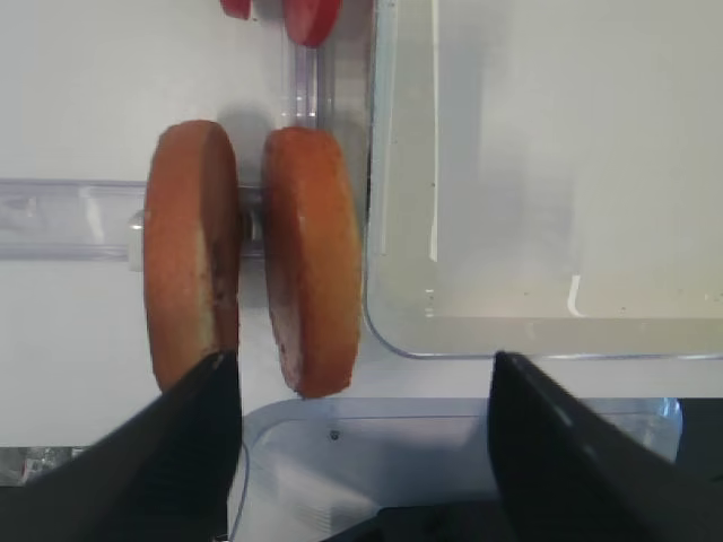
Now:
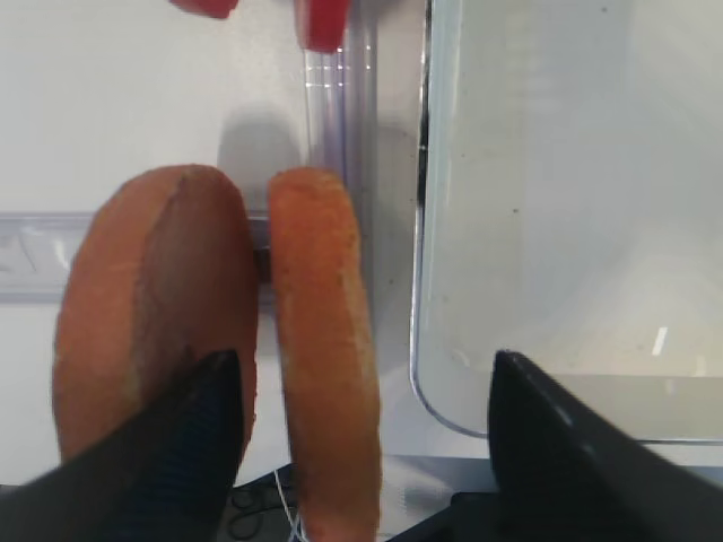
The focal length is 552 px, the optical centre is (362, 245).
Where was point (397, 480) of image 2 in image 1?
[325, 495]
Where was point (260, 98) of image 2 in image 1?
[249, 94]
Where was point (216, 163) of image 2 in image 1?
hidden
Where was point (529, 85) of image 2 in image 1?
[441, 94]
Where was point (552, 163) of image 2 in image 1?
[458, 151]
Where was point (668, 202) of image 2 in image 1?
[536, 182]
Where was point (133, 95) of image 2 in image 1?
[150, 87]
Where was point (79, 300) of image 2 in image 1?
[158, 182]
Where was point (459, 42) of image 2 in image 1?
[393, 61]
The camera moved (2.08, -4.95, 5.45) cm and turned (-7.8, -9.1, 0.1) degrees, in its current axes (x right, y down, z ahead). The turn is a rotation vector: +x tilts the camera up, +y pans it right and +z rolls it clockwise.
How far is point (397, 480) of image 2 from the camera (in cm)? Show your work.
Match in image 1: (325, 495)
Lens distortion: small
With the camera's turn undone = (325, 495) rotated by (7.8, 9.1, -0.1) degrees = (413, 409)
Shift in y = 409 - 480 = -71 px
Pixels from centre = 409 - 245 = 164 px
Depth = (focal length × move down - pixels from centre × move ahead) / shift = (552 × (-4.95) - 164 × 5.45) / (-71) = (-2732.4 - 893.8) / (-71) = -3626.2 / (-71) = 51.1 cm
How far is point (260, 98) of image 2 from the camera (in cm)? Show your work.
Match in image 1: (249, 94)
Lens distortion: small
With the camera's turn undone = (249, 94) rotated by (7.8, 9.1, -0.1) degrees = (335, 14)
Shift in y = 14 - 98 = -84 px
Pixels from centre = 14 - 245 = -231 px
Depth = (focal length × move down - pixels from centre × move ahead) / shift = (552 × (-4.95) - (-231) × 5.45) / (-84) = (-2732.4 - (-1258.95)) / (-84) = -1473.45 / (-84) = 17.5 cm
